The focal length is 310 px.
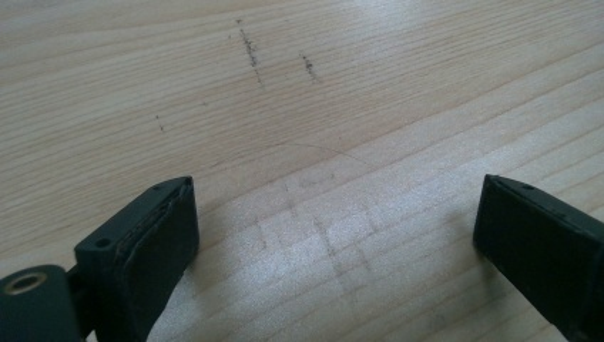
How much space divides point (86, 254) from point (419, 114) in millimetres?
111

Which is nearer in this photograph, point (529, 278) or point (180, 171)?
point (529, 278)

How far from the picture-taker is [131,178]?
112mm

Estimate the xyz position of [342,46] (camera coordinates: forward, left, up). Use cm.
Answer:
(13.3, -1.7, 5.4)

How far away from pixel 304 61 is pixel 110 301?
0.355 feet

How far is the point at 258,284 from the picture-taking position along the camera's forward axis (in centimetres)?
9.6

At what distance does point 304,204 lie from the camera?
0.106 m

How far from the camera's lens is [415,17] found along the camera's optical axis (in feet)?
0.454

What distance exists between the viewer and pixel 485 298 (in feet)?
0.300

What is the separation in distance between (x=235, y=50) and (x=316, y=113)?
0.048 metres

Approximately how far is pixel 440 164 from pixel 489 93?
0.128ft

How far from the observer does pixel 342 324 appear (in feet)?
0.296

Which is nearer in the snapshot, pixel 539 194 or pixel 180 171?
pixel 539 194

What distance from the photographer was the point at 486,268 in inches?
3.74

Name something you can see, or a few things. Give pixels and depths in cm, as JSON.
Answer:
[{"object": "pale wooden table", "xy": [398, 91], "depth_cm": 12.3}]

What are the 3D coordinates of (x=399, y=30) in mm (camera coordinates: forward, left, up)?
(136, -43, 62)

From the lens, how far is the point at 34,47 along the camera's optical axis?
5.51 inches

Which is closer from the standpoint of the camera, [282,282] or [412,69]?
[282,282]
